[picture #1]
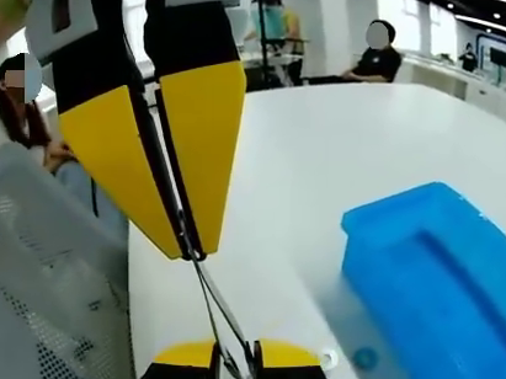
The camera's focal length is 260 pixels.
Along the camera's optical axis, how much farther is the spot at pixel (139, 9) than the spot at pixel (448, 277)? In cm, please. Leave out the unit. 283.9
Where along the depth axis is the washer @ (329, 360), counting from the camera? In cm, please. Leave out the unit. 12.9
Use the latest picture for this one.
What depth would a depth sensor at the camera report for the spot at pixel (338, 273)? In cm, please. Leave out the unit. 18.7
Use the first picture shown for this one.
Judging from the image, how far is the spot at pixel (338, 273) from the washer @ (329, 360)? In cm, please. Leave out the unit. 7.2
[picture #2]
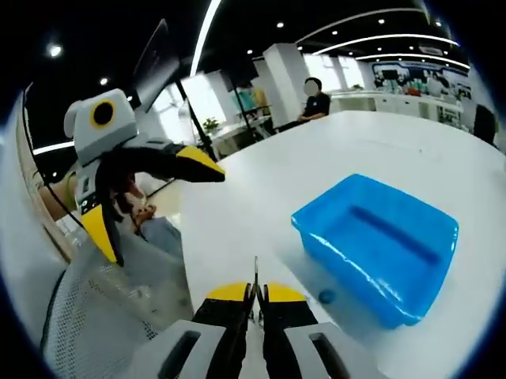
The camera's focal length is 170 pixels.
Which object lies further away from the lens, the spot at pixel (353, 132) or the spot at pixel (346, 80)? spot at pixel (346, 80)
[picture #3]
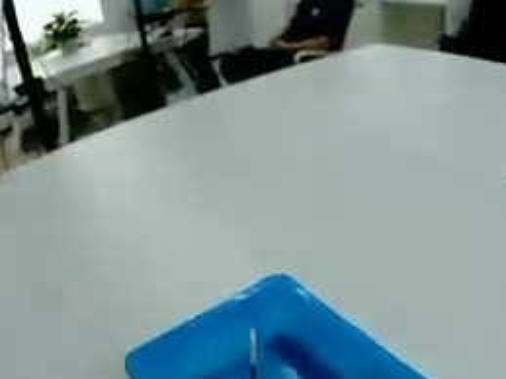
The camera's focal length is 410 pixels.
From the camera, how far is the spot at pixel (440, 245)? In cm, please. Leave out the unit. 34.7
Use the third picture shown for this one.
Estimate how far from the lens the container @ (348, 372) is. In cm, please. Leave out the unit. 23.0
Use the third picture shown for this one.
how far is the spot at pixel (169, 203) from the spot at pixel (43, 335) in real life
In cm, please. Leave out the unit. 22.2
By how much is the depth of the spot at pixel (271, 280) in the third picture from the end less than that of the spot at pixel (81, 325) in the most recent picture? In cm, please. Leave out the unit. 13.8
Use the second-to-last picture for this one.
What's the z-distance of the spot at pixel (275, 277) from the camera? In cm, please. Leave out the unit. 18.2
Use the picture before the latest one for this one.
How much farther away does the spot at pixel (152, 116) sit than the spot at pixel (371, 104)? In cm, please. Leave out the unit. 81.3
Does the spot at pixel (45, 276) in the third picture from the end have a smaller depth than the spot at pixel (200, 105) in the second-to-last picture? Yes
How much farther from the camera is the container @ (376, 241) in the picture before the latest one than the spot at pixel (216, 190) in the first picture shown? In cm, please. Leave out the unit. 10.0
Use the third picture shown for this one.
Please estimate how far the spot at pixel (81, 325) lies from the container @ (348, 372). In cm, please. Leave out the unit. 22.9
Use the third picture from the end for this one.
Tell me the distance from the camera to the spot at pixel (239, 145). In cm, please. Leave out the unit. 40.7
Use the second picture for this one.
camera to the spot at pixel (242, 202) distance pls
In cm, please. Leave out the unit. 35.3
